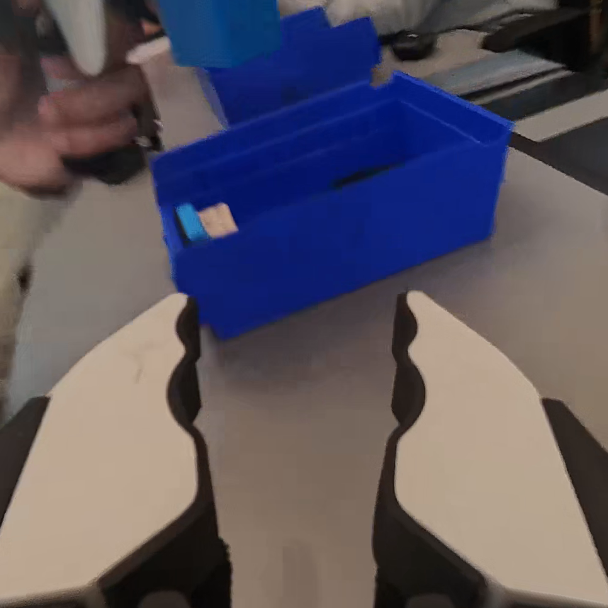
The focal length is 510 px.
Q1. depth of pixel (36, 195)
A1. Around 11.8 in.

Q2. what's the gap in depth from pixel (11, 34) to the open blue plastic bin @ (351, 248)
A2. Around 8.0 in.

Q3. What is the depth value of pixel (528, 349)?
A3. Around 14.1 in.

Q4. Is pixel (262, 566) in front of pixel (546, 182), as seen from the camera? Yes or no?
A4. Yes.

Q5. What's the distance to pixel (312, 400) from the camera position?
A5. Around 14.5 in.

